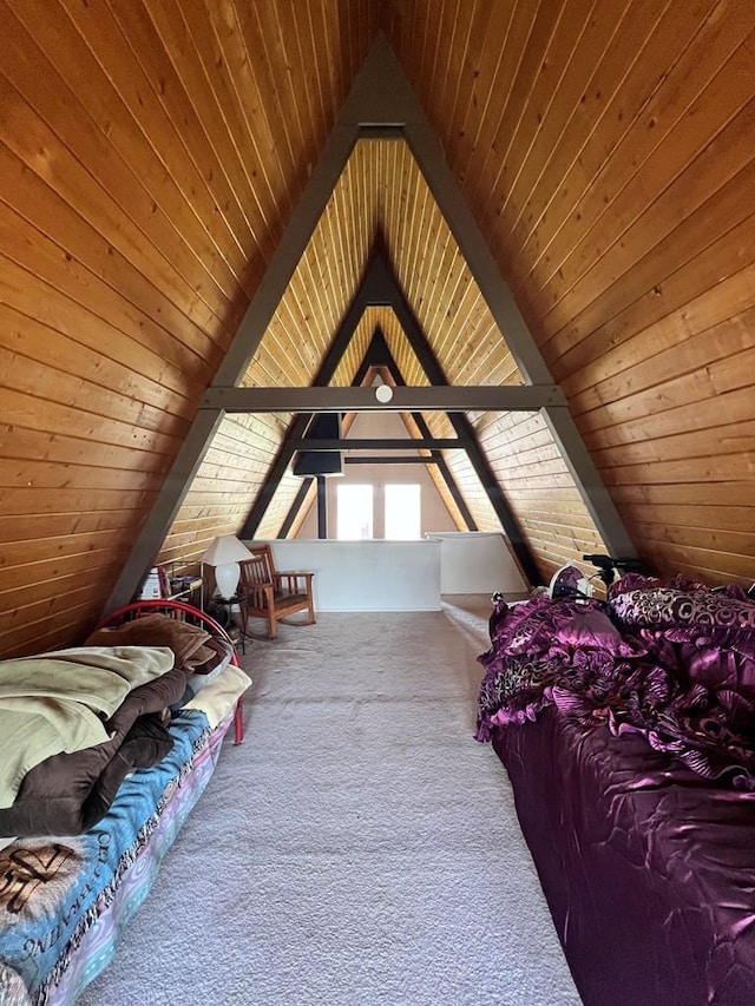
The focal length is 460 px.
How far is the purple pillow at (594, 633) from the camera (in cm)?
194.7
